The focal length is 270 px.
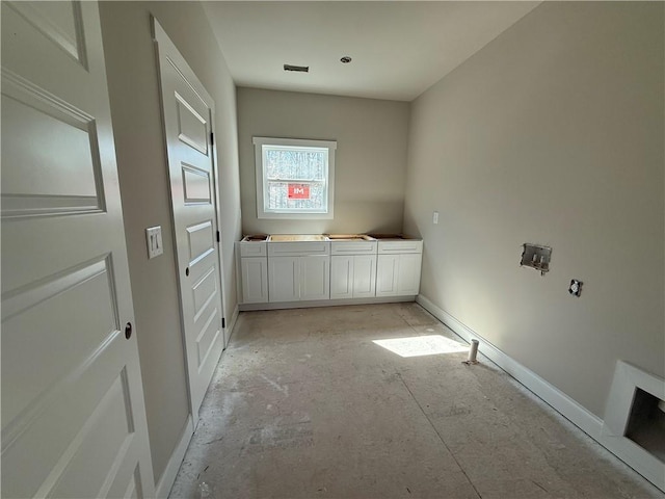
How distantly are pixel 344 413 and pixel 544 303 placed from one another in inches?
61.5

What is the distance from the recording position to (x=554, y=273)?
180 cm

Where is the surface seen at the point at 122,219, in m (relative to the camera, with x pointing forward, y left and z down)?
(0.83, 0.65, -0.09)

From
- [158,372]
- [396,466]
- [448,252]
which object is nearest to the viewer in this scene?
[158,372]

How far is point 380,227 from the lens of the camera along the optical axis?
3904mm

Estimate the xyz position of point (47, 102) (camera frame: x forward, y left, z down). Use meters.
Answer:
(0.55, 0.58, -0.30)

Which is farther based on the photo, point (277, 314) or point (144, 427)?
point (277, 314)

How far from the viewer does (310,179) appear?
11.9 feet

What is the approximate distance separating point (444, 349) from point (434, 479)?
4.19 feet

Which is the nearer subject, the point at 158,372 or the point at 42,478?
the point at 42,478

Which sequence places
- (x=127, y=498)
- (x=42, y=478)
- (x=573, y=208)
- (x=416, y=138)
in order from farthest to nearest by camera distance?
1. (x=416, y=138)
2. (x=573, y=208)
3. (x=127, y=498)
4. (x=42, y=478)

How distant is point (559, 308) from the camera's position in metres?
1.78

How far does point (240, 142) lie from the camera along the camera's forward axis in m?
3.34

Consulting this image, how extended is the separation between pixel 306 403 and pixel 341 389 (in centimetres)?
28

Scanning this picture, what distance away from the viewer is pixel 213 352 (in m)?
2.03

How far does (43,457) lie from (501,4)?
298 cm

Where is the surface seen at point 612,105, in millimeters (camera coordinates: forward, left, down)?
(1460, -1518, -780)

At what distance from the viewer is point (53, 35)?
57cm

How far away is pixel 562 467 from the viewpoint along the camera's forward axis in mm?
1404

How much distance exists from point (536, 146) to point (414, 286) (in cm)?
209

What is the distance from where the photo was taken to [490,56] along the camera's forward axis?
225 cm

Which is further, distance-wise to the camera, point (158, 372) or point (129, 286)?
point (158, 372)

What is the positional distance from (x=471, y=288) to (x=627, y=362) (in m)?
1.20
